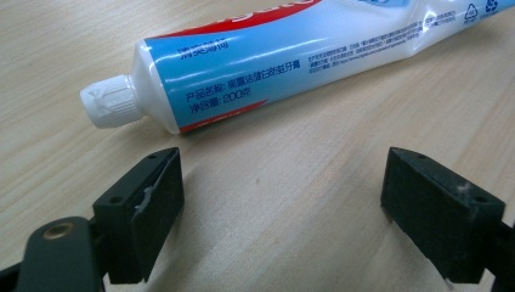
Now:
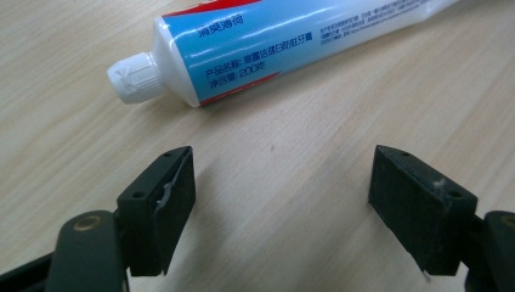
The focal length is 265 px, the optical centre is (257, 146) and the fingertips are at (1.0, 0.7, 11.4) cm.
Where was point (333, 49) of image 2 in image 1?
[322, 79]
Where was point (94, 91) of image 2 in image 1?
[69, 117]
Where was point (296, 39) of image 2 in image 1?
[283, 66]
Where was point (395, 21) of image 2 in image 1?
[383, 54]
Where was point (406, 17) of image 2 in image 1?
[394, 51]
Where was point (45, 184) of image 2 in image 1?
out of view
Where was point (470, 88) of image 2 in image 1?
[464, 123]
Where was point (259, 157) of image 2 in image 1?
[243, 189]
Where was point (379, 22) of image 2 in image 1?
[368, 54]
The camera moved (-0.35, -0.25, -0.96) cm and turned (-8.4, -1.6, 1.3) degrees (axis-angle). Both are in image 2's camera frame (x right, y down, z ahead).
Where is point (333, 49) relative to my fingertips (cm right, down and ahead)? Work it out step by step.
Match in image 1: (322, 79)
Lens distortion: small, but the parallax is too slight for a reliable depth
Depth by eye ≈ 11.9 cm
Right of the camera = (x − centre x) × depth ÷ focal length = (333 − 257) × 11.9 ÷ 265 = 3.4 cm
Down from the camera = (y − centre y) × depth ÷ focal length = (49 − 146) × 11.9 ÷ 265 = -4.4 cm
From the fingertips = (right, down, depth) − fingertips = (3.4, -4.4, 11.9) − (1.0, 0.7, 11.4) = (2.4, -5.1, 0.5) cm
Between the fingers? no
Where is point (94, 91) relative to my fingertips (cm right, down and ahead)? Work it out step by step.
Match in image 1: (69, 117)
Lens distortion: small
With the camera's turn undone = (69, 117) rotated by (8.4, 1.6, -1.3) degrees = (74, 82)
Disparity in x = 74 − 94 = -20 px
Pixels from centre = 74 − 257 = -183 px
Depth = (focal length × move right − pixels from centre × move ahead) ÷ disparity = (265 × (-0.35) − (-183) × (-0.96)) ÷ (-20) = (-92.75 − 175.68) ÷ (-20) = -268.43 ÷ (-20) = 13.4 cm
Right of the camera ≈ -8.4 cm
Down from the camera ≈ -2.8 cm
From the fingertips = (right, down, depth) − fingertips = (-8.4, -2.8, 13.4) − (1.0, 0.7, 11.4) = (-9.4, -3.5, 2.0) cm
Between the fingers? no
